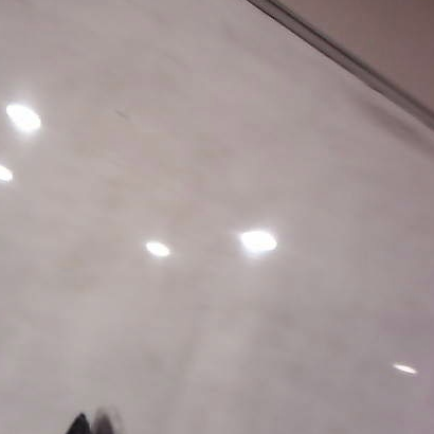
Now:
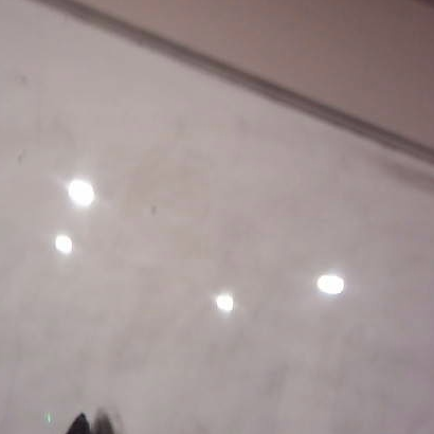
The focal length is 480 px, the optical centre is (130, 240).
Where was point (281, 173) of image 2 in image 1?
[263, 97]
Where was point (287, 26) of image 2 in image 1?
out of view
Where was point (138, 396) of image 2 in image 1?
[87, 320]
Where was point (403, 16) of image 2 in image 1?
out of view
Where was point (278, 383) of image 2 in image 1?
[235, 318]
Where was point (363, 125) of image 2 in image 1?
[351, 59]
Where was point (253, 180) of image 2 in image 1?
[234, 100]
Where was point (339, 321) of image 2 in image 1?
[301, 260]
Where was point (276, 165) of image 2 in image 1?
[260, 88]
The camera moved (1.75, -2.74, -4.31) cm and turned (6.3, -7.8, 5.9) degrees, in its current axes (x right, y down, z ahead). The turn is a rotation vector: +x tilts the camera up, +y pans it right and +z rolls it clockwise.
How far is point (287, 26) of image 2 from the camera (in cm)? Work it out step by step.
In image 1: out of view, so can't triangulate
Depth by eye ≈ 46.9 cm
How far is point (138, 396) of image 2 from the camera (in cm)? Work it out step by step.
In image 1: (87, 320)
Lens distortion: small
Corrected for the turn = (87, 320) rotated by (-6.3, 7.8, -5.9) degrees = (164, 376)
Disparity in x = 164 - 138 = 26 px
Pixels from centre = 164 - 130 = 34 px
Depth = (focal length × move right - pixels from centre × move ahead) / disparity = (480 × 1.75 - 34 × (-4.31)) / 26 = (840 - (-146.54)) / 26 = 986.54 / 26 = 37.9 cm
